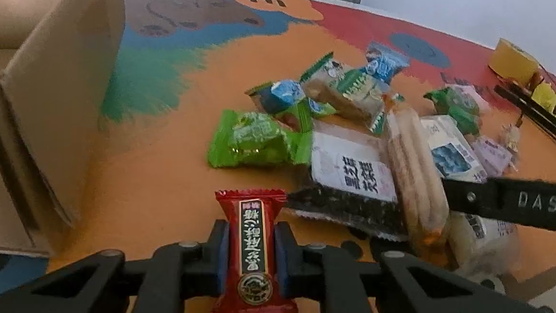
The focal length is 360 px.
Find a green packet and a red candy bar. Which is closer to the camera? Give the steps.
Green packet: at (247, 138), depth ≈ 21.2 cm
Red candy bar: at (250, 301), depth ≈ 11.7 cm
Depths: 11.7 < 21.2
Answer: red candy bar
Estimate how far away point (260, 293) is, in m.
0.12
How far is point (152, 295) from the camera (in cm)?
7.4
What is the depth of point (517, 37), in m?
0.83
